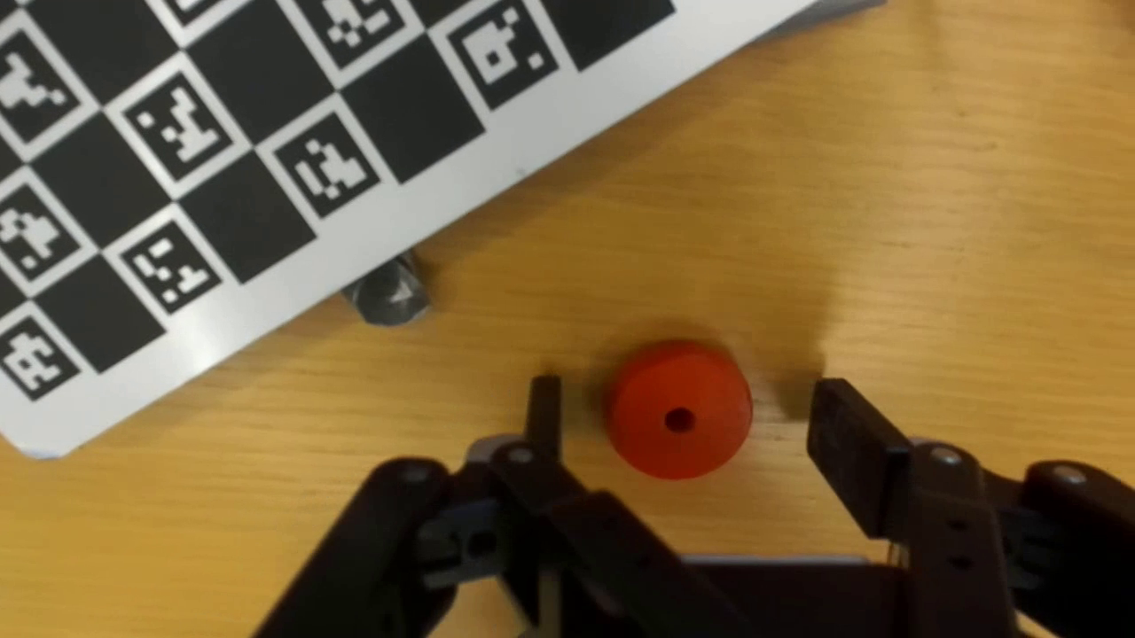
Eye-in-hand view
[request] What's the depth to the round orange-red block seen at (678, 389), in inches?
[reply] 6.2 inches.
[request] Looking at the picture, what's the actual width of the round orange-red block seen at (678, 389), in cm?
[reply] 3.6 centimeters.
